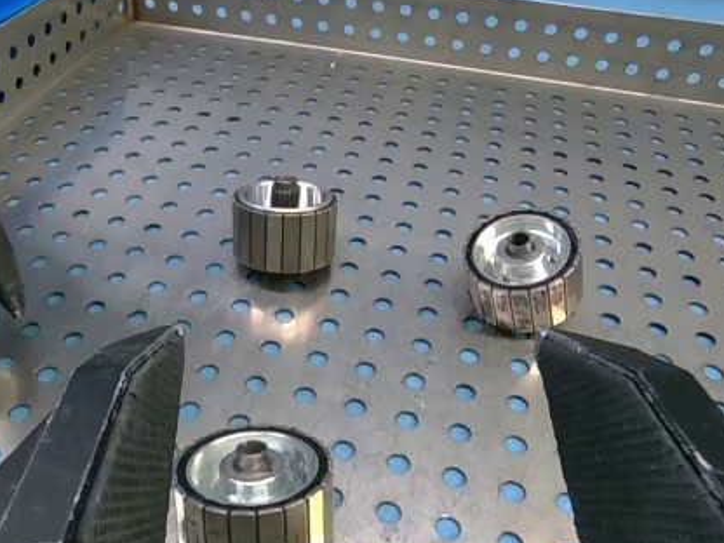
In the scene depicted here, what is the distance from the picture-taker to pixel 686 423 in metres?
0.08

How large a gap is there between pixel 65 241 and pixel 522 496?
18.1 cm

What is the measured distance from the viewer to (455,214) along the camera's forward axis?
29.1cm

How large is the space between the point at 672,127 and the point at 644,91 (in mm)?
39

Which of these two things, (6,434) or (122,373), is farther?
(6,434)

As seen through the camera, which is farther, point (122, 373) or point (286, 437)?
point (286, 437)

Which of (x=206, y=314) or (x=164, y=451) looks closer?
(x=164, y=451)

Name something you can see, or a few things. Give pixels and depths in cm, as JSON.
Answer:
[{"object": "roller", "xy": [251, 507], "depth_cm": 15.2}]

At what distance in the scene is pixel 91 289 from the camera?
23.1 cm

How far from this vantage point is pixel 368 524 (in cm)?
17.7

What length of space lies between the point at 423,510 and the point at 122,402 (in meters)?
0.13

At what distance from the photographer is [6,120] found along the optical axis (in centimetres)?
31.2

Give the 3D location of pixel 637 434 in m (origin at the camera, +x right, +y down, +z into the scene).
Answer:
(0.030, 0.018, 0.080)

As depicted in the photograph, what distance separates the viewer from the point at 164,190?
283 mm

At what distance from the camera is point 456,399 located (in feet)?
0.70

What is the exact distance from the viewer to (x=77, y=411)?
71 millimetres

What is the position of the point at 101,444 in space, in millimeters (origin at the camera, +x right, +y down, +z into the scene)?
(-26, 18, 67)

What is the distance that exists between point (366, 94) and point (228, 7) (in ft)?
0.37
